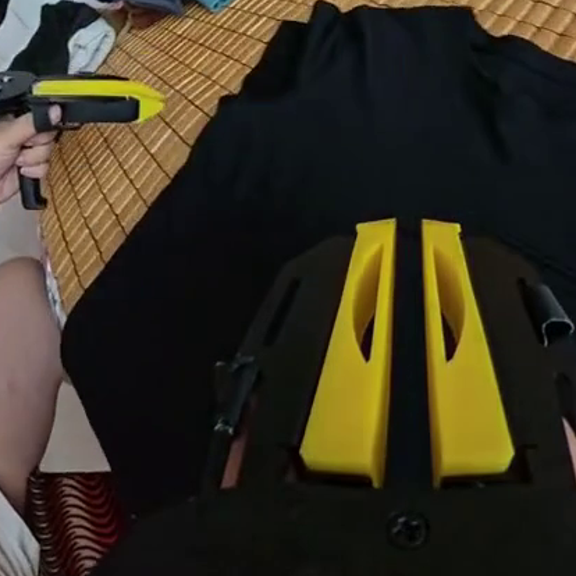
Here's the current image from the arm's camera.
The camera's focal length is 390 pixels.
Q: Is the spot at (178,441) less than 80 cm away from where the picture was taken? Answer in JSON.
A: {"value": true}
Q: How far do you reckon the spot at (336,156) is from the spot at (259,214) (centimetres)? Round it. Answer in JSON.
A: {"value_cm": 9}
Q: Find the distance between the spot at (518,178) and the camera. Give it in centimetres. Round it. Answer in JSON.
A: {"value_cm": 25}
Q: Is the spot at (336,156) nearer the camera than the spot at (404,438), or is it the reverse? Answer in JSON.
A: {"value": "spot at (404,438)"}
